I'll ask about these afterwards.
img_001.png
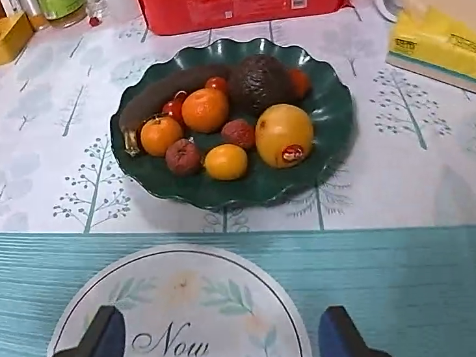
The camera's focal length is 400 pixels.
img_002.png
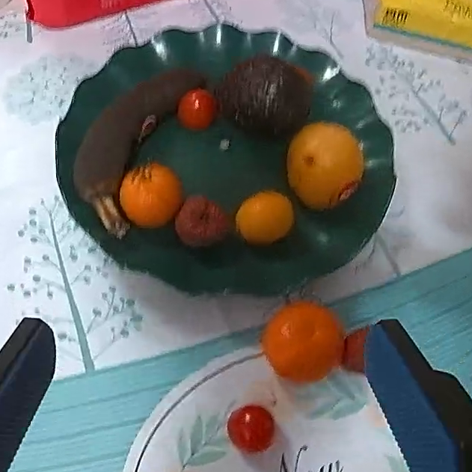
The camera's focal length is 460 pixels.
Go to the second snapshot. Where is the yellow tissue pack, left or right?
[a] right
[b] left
a

